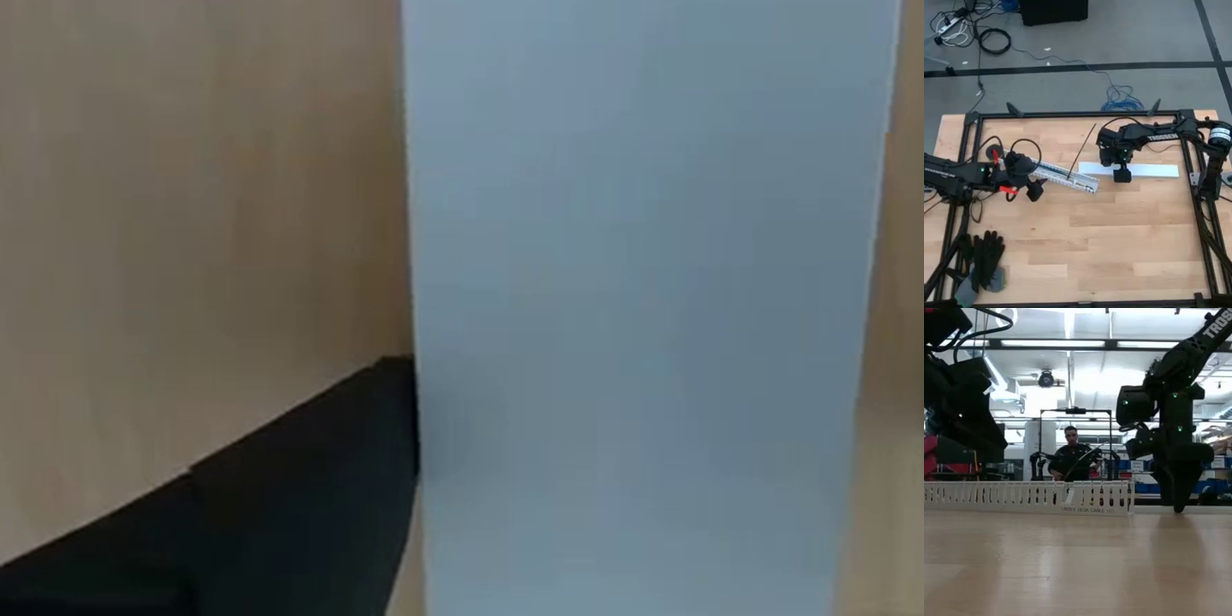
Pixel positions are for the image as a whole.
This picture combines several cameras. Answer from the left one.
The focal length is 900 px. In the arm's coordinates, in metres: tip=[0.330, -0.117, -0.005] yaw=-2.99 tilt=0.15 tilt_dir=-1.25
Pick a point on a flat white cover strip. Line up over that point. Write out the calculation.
Flat white cover strip: at (654, 150)
Where the gripper would land: (688, 388)
Offset right in the picture ≈ -0.005 m
Offset up in the picture ≈ 0.031 m
Picture right, in the arm's axes = (cos(yaw), sin(yaw)) = (cos(-2.99), sin(-2.99)) = (-0.989, -0.151)
Picture up, in the arm's axes = (-sin(yaw), cos(yaw)) = (0.151, -0.989)
Move = offset right × picture right + offset up × picture up = -0.005 × (-0.989, -0.151) + 0.031 × (0.151, -0.989) = (0.010, -0.030) m
New position = tip + move = (0.330, -0.117) + (0.010, -0.030) = (0.340, -0.147) m
Length of the move = √(0.010² + (-0.030)²) = 0.032 m
Lined up before moving (within 0.02 m)? 0.032 ≥ 0.02, so no
